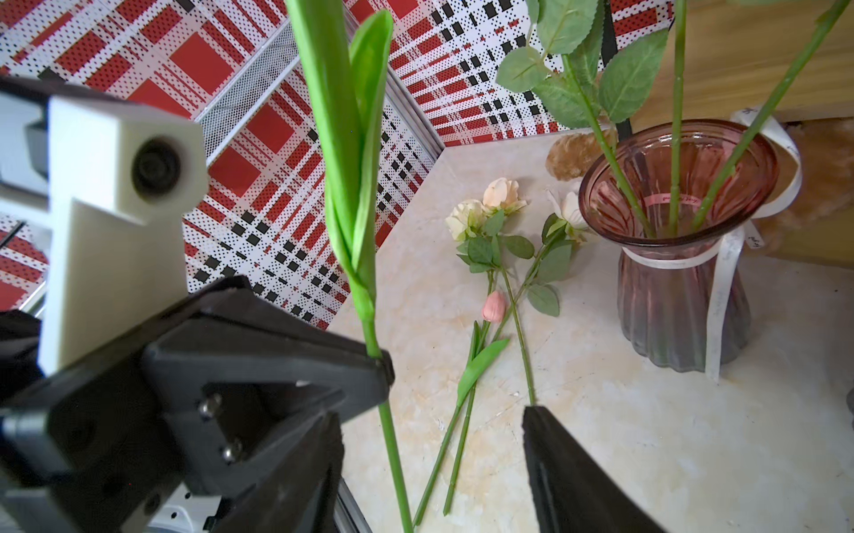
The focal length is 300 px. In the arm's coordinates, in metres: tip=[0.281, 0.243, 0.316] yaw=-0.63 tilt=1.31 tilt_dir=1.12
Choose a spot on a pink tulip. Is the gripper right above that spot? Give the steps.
Pink tulip: pixel (494, 307)
Spot straight below the gripper: (616, 532)
Gap right in the picture ≈ -0.065 m
Gap up in the picture ≈ 0.241 m
Picture right, in the arm's axes = (cos(yaw), sin(yaw)) = (cos(-0.63), sin(-0.63)) = (0.808, -0.589)
Picture up, in the arm's axes = (-sin(yaw), cos(yaw)) = (0.589, 0.808)
Move = gap right * picture right + gap up * picture up = -0.065 * (0.808, -0.589) + 0.241 * (0.589, 0.808) = (0.089, 0.233) m
Goal = tip + move = (0.281, 0.243) + (0.089, 0.233) = (0.370, 0.476) m
Distance to move = sqrt(0.089^2 + 0.233^2) = 0.249 m
Lined up (within 0.02 m)? 0.249 >= 0.02, so no
